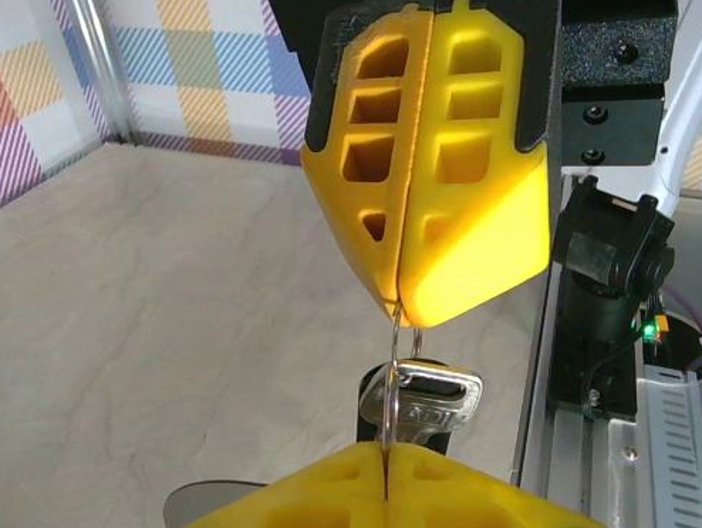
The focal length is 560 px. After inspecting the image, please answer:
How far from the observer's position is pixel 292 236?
67.2cm

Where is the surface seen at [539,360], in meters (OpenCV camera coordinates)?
(0.168, 0.086, 0.487)

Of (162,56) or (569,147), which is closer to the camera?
(569,147)

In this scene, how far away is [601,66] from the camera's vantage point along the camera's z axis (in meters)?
0.141

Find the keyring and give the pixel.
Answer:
[397, 350]

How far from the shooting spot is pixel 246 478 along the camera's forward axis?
0.416 metres

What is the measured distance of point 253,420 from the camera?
0.458m

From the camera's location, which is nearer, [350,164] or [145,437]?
[350,164]

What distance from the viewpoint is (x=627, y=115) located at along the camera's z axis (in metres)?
0.146

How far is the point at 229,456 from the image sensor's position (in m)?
0.433

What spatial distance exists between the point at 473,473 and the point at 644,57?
0.378 ft

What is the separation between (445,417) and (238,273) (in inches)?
20.48

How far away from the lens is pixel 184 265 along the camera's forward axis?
25.15 inches

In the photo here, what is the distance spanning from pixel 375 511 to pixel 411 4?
10.3cm

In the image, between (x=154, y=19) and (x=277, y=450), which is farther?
(x=154, y=19)

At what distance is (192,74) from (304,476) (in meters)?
0.910

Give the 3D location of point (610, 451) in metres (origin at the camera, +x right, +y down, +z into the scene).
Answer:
(0.197, 0.142, 0.410)

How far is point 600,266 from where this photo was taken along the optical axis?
416 mm
